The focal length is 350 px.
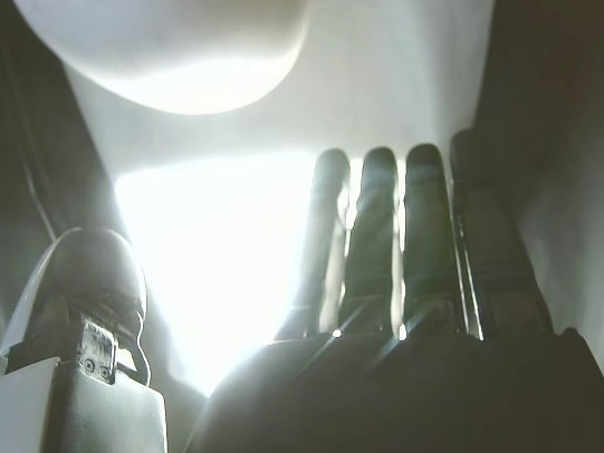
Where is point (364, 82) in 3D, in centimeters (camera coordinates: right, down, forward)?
(8.9, -20.6, 49.9)

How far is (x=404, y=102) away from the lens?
50.0cm

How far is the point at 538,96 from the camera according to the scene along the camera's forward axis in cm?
44.0

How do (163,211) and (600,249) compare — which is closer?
(600,249)

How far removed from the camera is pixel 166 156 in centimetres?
61.8

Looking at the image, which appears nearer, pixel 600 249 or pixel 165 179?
pixel 600 249

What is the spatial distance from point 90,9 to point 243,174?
1.405 feet

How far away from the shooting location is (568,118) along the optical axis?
0.424 metres

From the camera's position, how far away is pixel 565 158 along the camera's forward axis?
0.443 metres

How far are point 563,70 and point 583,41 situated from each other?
0.036m

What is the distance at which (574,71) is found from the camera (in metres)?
0.402

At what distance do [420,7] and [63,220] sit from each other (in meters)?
0.641

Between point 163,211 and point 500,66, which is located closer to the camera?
point 500,66

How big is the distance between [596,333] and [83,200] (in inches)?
32.78

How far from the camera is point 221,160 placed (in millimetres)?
604

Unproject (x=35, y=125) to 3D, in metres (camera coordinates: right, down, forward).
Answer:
(-0.424, -0.161, 0.572)

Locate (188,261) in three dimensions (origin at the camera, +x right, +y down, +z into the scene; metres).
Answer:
(-0.234, 0.073, 0.738)

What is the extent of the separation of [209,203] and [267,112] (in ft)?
0.673

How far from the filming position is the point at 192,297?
0.794 m

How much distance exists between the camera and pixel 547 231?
0.495 meters

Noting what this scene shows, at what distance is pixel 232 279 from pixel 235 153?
276mm
